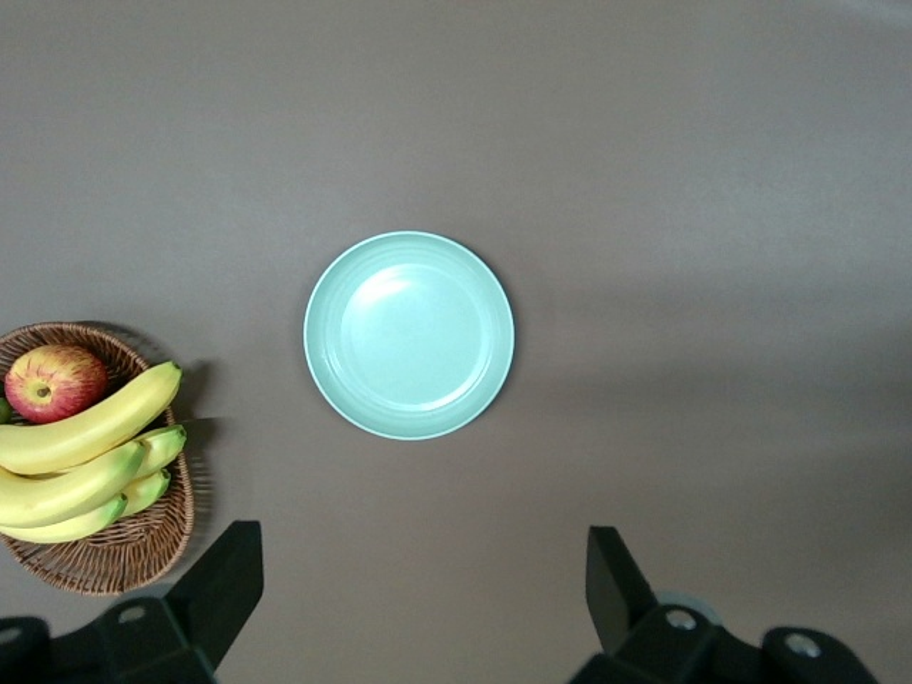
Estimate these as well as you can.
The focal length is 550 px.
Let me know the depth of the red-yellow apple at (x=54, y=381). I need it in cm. Approximately 48.3 centimetres
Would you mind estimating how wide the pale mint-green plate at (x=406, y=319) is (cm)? Approximately 19.9 centimetres
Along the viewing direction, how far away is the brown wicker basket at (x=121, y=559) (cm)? Approximately 56.9 centimetres
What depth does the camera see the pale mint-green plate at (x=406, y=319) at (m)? Approximately 0.540 metres
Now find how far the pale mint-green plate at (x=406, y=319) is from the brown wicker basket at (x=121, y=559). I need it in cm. Approximately 39.0 centimetres
